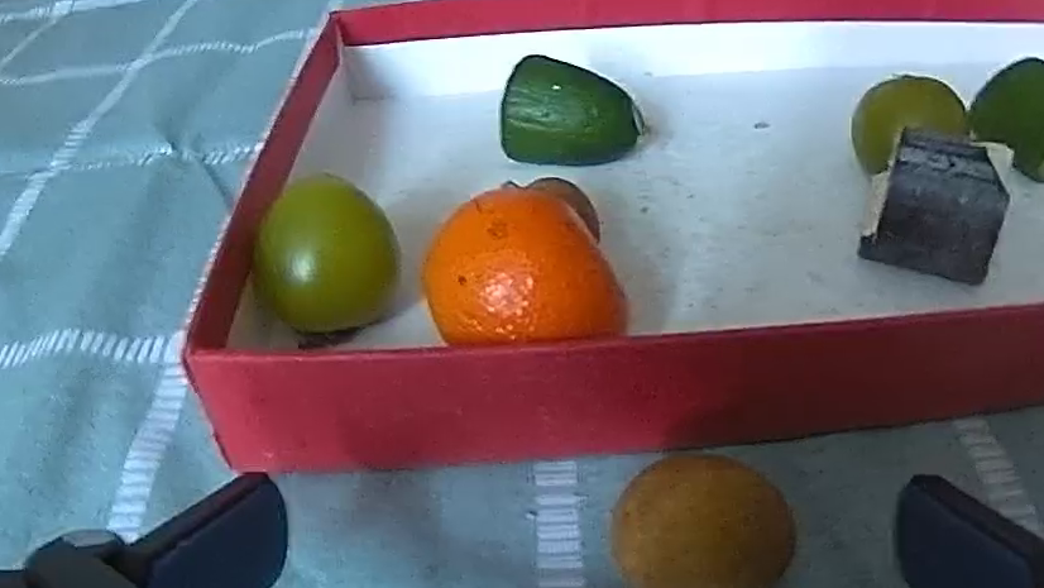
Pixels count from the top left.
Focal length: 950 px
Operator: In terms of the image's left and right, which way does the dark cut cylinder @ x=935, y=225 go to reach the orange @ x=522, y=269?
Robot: Left
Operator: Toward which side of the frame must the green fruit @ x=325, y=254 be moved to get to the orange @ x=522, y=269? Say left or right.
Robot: Right
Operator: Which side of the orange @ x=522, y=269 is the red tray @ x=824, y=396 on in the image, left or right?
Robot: Right
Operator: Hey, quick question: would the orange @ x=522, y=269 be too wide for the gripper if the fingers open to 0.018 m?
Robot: Yes
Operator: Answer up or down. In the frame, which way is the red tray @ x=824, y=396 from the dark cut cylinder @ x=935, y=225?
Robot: Down
